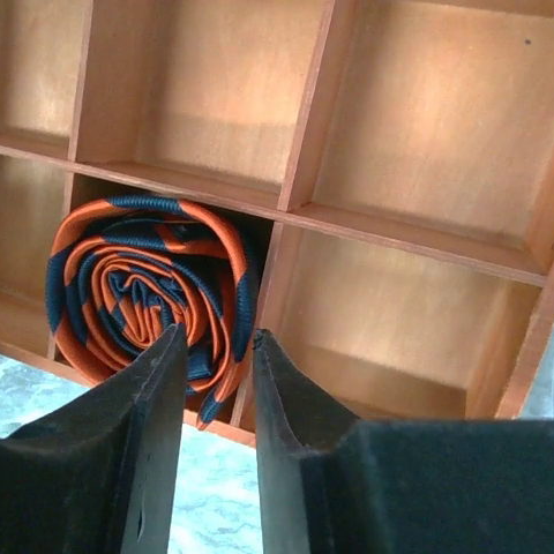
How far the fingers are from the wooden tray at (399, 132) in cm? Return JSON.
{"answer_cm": 11.0}
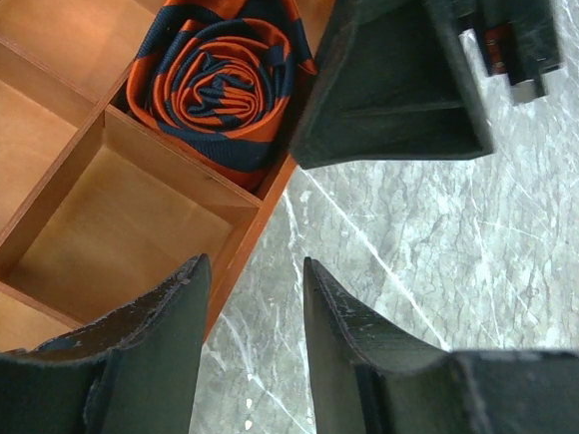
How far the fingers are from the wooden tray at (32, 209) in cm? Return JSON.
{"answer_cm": 9.6}
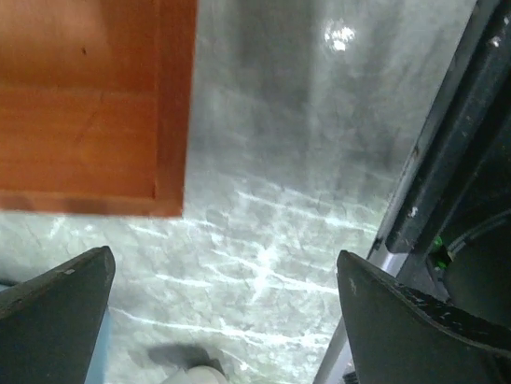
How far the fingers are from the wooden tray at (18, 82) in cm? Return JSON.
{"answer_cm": 8.8}
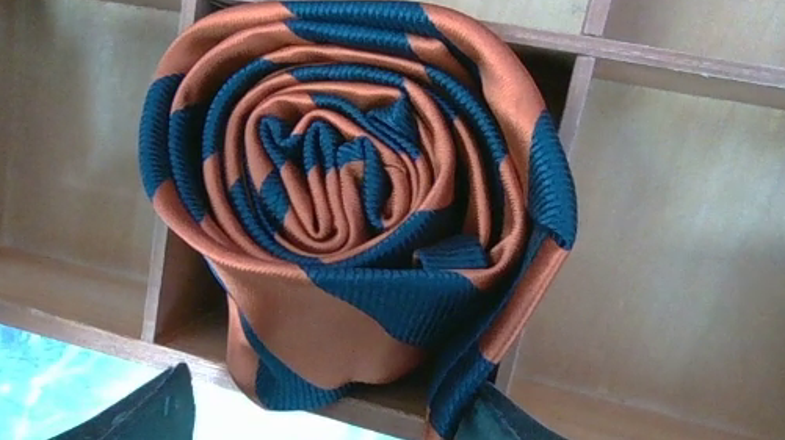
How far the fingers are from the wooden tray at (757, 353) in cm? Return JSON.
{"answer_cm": 11.3}
